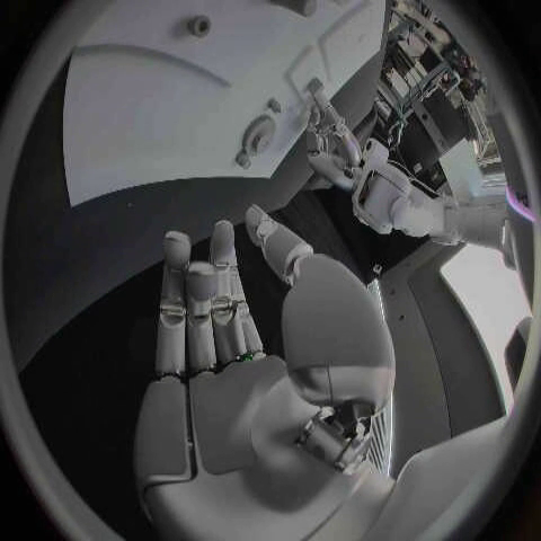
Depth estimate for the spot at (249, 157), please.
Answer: About 247 mm from the camera.
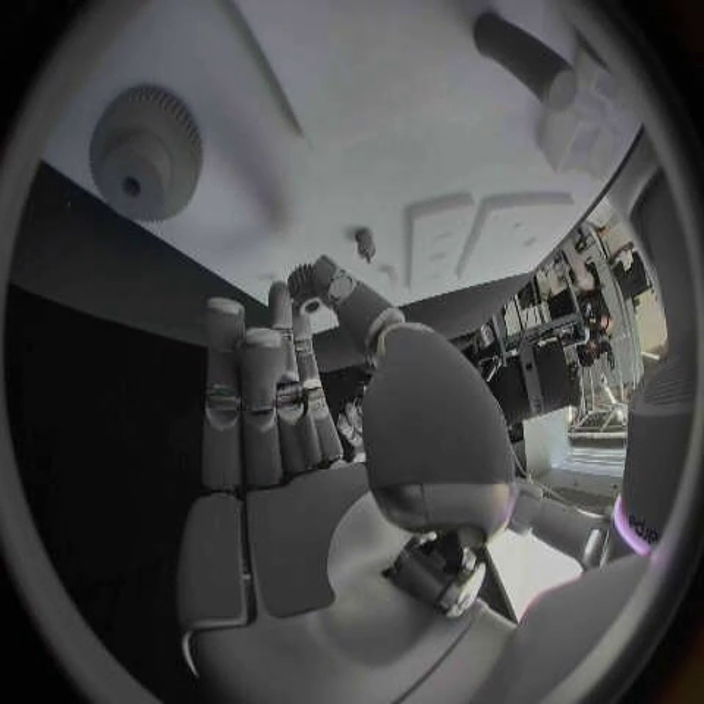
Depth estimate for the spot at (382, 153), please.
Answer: About 84 mm from the camera.
